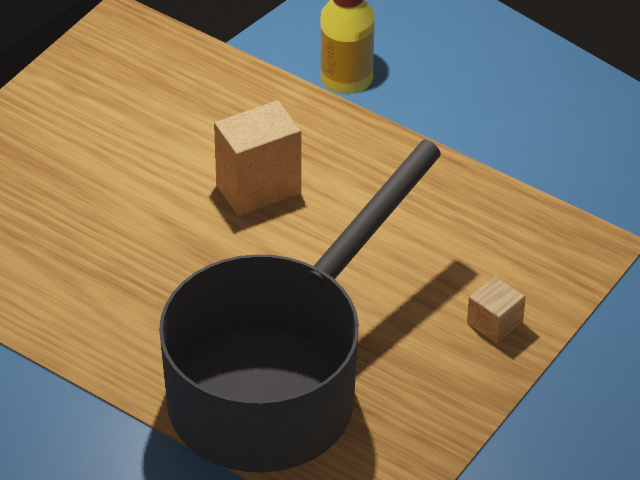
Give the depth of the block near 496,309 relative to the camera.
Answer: roughly 7.0 feet
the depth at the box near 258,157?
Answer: roughly 7.2 feet
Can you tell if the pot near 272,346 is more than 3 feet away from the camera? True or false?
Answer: true
